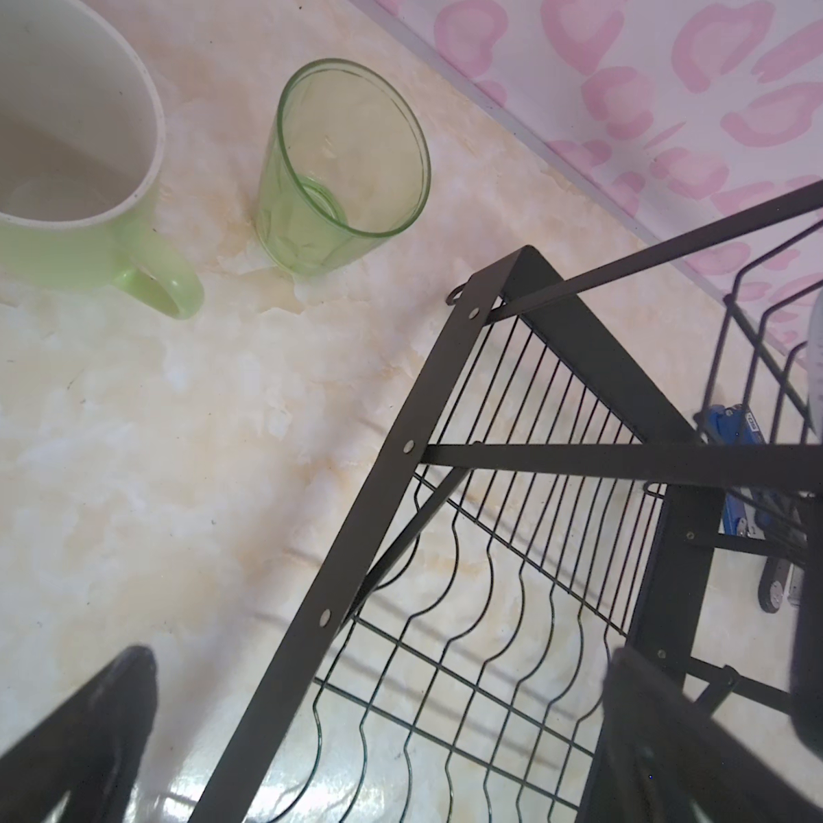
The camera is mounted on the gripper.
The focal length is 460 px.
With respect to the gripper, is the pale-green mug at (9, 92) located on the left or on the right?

left

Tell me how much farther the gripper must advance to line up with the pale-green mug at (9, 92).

~16.6 cm

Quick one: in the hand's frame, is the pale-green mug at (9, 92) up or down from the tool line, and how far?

up: 11.3 cm

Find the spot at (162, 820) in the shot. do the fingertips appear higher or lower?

higher

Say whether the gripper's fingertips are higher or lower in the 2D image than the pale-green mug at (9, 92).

lower

